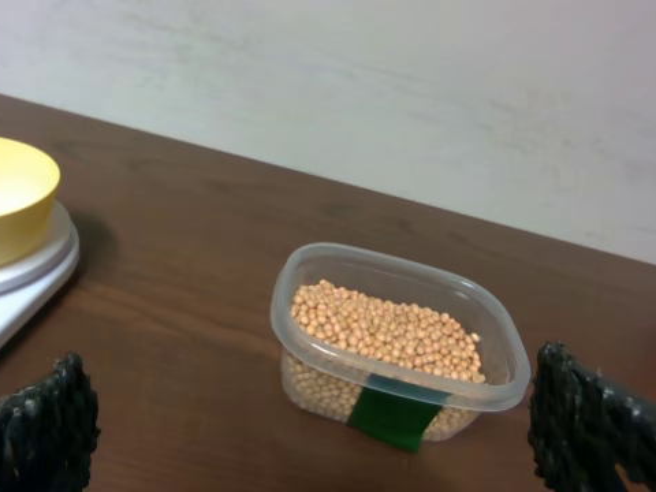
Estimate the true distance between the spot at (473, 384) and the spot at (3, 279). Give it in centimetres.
around 28.7 cm

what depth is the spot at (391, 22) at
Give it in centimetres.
around 51.7 cm

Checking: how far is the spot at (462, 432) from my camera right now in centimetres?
around 30.2 cm

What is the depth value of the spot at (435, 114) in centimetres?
around 57.0 cm

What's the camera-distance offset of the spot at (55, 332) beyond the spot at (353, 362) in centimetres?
around 5.4 cm

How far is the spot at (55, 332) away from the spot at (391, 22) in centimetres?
around 46.9 cm

